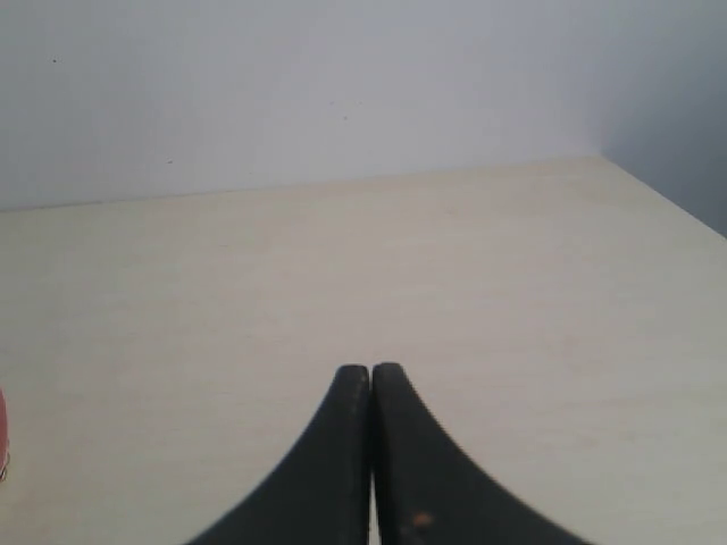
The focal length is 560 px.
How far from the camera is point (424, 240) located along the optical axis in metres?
0.558

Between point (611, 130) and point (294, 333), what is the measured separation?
0.497 metres

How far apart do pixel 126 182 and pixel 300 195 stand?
0.667 feet

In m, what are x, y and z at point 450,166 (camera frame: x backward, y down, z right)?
(-0.703, -0.105, 0.111)

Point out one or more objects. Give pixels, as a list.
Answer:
- red drum (3, 437)

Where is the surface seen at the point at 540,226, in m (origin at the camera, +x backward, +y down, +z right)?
(-0.571, -0.024, 0.182)

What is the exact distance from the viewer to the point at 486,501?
6.9cm

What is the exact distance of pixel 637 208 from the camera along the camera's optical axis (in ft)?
1.955

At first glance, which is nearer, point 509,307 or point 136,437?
point 136,437

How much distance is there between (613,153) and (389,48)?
32.8cm

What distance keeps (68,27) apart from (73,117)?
3.72 inches

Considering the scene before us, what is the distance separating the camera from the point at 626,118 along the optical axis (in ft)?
2.281

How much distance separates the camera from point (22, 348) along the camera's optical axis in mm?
438

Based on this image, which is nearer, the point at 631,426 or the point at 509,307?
the point at 631,426

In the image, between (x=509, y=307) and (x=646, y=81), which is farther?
(x=646, y=81)

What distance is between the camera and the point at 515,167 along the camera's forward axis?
2.319ft

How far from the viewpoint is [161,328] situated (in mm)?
453

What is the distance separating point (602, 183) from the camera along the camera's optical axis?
654mm
